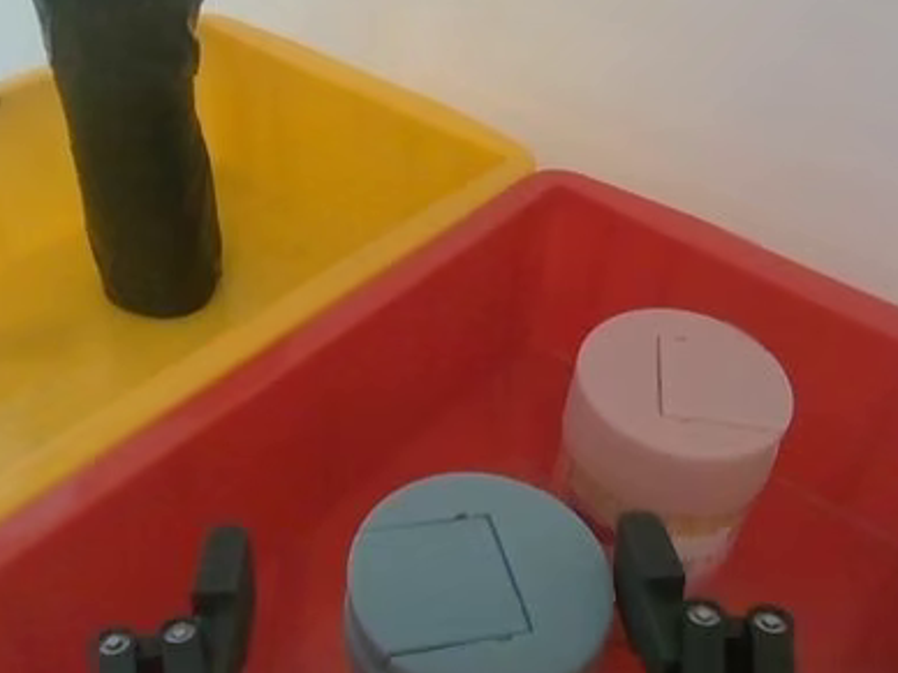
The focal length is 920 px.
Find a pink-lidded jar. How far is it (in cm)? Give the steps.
Position in the image: (676, 422)
Opposite edges: (570, 394), (769, 475)
Span in pixels = sqrt((769 - 570)^2 + (475 - 394)^2) = 215 px
Physical span: about 4.7 cm
Distance from the camera = focal length * physical span / span in pixels = 920 * 4.7 / 215 = 20.1 cm
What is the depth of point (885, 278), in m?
0.324
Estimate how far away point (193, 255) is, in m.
0.329
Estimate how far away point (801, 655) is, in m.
0.247
